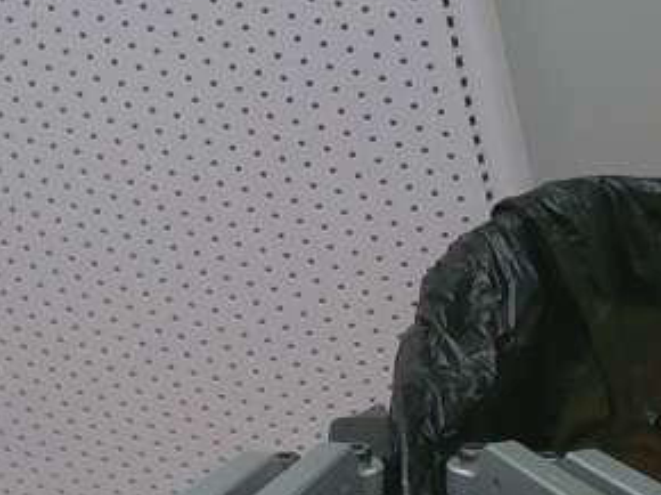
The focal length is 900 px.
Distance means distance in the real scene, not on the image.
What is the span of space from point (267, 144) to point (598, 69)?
612 millimetres

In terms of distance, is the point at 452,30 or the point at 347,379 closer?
the point at 452,30

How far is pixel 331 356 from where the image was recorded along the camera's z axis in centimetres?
69.4

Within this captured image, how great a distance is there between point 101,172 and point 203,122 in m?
0.091

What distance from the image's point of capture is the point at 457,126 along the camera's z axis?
62.0cm

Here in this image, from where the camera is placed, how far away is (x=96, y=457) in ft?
2.502

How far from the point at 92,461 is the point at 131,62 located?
0.340m

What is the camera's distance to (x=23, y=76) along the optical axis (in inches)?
26.13

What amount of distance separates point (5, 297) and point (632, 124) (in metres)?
0.777

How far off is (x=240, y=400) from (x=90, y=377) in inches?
4.97

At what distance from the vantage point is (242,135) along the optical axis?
0.649 meters

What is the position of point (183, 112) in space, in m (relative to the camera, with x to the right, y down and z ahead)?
(-0.106, -0.097, 0.651)

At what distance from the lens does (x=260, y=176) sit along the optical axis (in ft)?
2.154

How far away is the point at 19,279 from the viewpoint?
720mm

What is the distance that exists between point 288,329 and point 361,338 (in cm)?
5.7

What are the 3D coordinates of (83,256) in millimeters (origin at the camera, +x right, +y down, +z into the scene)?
(-192, 7, 703)

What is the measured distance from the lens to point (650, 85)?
1.099 metres

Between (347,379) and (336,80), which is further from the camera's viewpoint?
(347,379)

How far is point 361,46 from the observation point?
61.3cm

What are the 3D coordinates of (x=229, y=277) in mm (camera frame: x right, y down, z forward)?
(-77, 23, 687)
